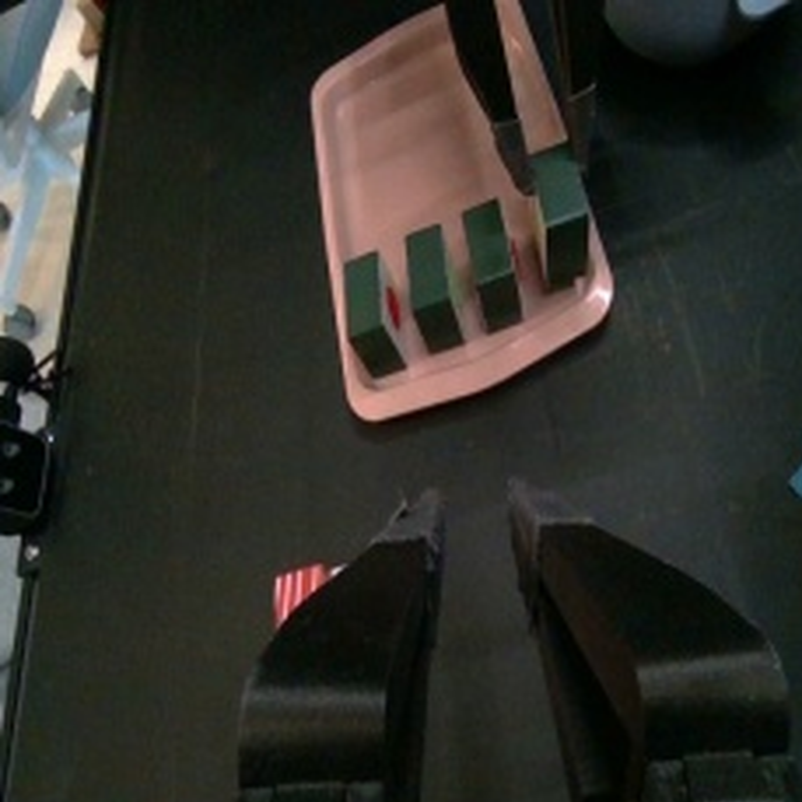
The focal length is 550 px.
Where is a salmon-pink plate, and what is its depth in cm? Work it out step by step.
Pixel: (404, 145)
Opposite edges: (329, 70), (507, 376)
Apparent span = sqrt((507 - 329)^2 + (376 - 70)^2) = 354 px
True span: about 22.5 cm
Depth = focal length * true span / apparent span = 550 * 22.5 / 354 = 35.0 cm
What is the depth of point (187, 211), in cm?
39.5
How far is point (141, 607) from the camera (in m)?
0.304
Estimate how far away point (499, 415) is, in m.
0.290
